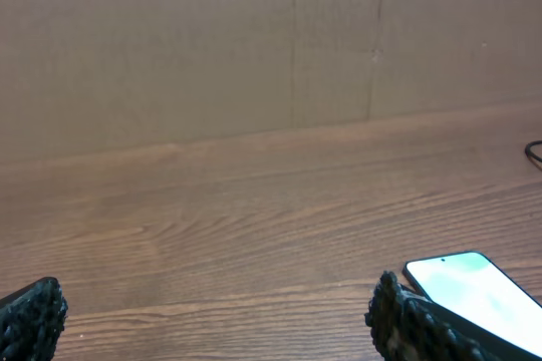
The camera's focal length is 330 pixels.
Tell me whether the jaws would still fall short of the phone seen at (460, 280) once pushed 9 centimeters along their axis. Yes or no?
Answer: Yes
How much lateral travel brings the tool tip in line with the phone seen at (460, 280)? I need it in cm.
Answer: Right 20.4 centimeters
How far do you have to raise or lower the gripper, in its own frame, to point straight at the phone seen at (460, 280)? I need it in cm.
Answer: Down 12.6 centimeters
